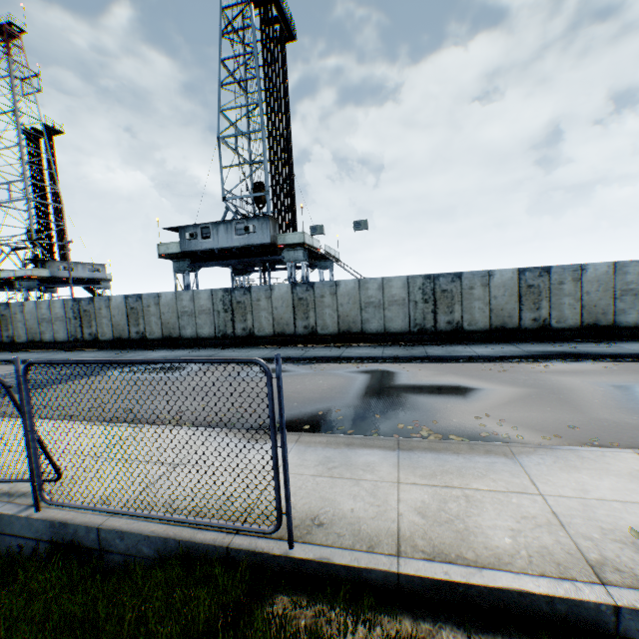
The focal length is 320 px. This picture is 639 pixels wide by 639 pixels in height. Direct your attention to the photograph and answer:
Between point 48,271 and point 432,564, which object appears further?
point 48,271

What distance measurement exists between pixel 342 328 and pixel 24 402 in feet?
44.7

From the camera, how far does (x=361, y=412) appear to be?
797 centimetres

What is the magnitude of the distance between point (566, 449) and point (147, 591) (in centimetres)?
624

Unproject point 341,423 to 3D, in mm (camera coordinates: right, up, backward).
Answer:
(519, -2412, -7387)

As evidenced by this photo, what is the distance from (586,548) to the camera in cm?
337

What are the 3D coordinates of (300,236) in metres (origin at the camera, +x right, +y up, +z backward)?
(-1.34, 5.72, -21.92)

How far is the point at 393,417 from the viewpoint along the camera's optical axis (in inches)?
297

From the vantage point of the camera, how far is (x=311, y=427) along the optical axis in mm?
7266

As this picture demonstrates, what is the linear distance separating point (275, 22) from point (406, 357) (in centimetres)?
2996

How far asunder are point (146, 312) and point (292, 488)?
18.5 metres

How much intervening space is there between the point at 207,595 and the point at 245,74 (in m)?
37.0

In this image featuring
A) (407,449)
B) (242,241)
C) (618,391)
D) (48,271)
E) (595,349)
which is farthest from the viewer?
(48,271)

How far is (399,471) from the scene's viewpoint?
4.98m

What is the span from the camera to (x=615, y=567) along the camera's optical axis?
313 centimetres

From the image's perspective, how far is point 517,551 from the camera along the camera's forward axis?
11.1ft

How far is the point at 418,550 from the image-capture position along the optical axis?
11.4ft

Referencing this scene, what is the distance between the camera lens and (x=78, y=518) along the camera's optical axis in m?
4.32

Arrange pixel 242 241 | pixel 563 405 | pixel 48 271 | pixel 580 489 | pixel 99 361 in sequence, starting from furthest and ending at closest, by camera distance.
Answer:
pixel 48 271 > pixel 242 241 > pixel 563 405 > pixel 580 489 > pixel 99 361

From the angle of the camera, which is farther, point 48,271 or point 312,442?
point 48,271

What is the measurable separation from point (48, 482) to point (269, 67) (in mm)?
30205

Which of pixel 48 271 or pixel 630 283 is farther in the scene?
pixel 48 271

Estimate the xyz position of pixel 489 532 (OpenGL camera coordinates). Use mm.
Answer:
(1949, -2441, -3658)
